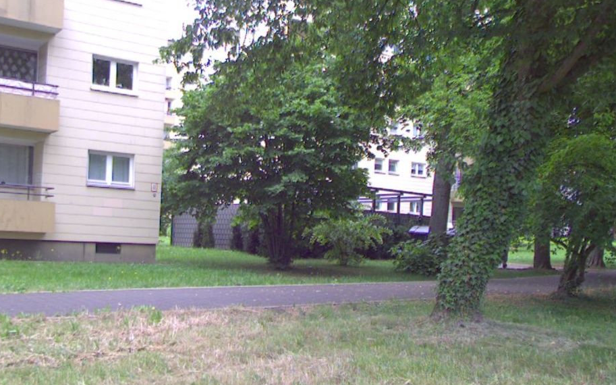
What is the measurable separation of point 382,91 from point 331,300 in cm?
340

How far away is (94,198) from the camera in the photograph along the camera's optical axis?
18.4 m

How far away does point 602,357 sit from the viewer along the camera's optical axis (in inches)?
286

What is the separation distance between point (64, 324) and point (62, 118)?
12.1 m

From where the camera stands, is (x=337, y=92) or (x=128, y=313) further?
(x=337, y=92)

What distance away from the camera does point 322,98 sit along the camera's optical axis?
16.9 meters

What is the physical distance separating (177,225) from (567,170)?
20173mm

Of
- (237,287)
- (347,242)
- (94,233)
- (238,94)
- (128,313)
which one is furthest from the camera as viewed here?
(347,242)

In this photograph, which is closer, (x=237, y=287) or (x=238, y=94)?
(x=238, y=94)

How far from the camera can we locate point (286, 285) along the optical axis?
13550 mm

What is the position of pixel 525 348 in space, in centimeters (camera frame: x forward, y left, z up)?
(734, -223, -157)

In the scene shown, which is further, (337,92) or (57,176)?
(57,176)

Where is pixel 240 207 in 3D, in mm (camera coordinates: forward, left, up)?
(22631, 2311, -472)

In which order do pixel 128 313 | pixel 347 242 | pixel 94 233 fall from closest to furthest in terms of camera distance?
1. pixel 128 313
2. pixel 94 233
3. pixel 347 242

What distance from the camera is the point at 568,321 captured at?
9.79 metres

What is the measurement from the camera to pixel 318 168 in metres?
19.3

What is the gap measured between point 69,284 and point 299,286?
4.47 metres

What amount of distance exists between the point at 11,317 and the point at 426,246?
14800 mm

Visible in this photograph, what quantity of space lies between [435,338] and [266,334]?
1.94 metres

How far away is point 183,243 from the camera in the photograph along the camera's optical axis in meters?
27.8

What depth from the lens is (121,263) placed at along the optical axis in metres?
16.6

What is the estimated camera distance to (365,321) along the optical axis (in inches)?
351

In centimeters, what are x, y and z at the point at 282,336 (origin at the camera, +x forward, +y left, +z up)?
(688, 27, -143)
